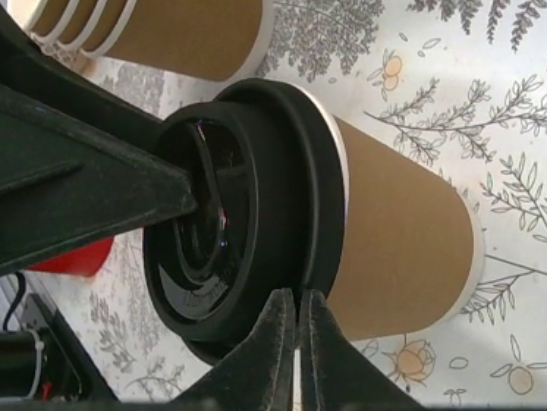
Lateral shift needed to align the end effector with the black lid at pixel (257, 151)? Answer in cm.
1.1 centimetres left
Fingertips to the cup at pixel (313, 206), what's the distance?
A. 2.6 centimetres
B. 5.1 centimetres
A. 2.6 centimetres
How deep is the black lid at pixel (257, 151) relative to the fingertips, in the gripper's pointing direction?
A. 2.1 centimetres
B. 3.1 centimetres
B. 3.1 centimetres
